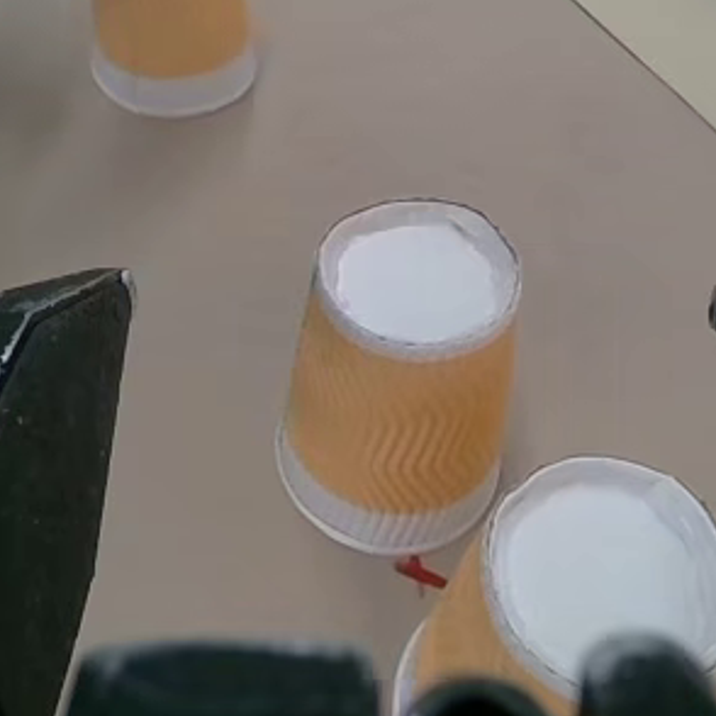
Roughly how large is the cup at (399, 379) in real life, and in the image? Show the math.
Actual span ≈ 10.2 cm
Endpoints: (373, 551), (427, 199)
Span in the image = √((427 − 373)² + (551 − 199)²) = 356 px
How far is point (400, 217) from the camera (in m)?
0.251
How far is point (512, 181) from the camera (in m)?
0.397
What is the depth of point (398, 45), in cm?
46.4
